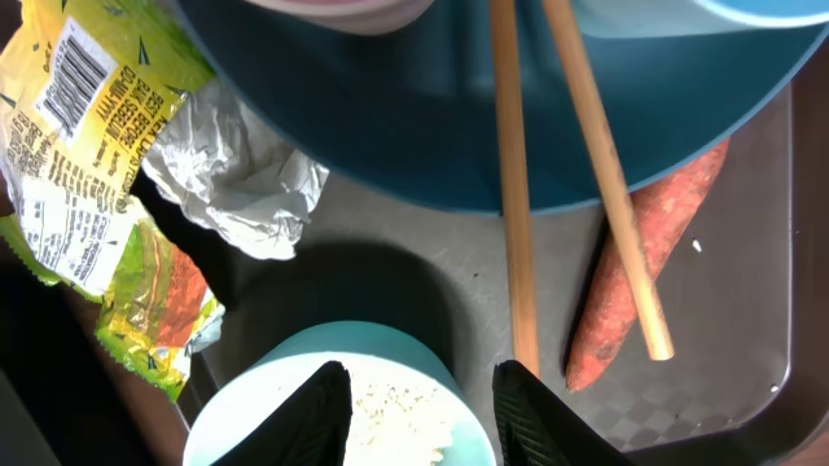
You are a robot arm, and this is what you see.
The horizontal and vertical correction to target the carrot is 91 mm to the right and 16 mm up.
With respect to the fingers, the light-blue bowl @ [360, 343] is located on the left.
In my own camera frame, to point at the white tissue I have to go up.
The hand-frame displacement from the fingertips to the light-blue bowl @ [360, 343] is 20 mm to the left, 32 mm down and 50 mm forward.
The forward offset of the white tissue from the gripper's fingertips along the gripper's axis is 67 mm.
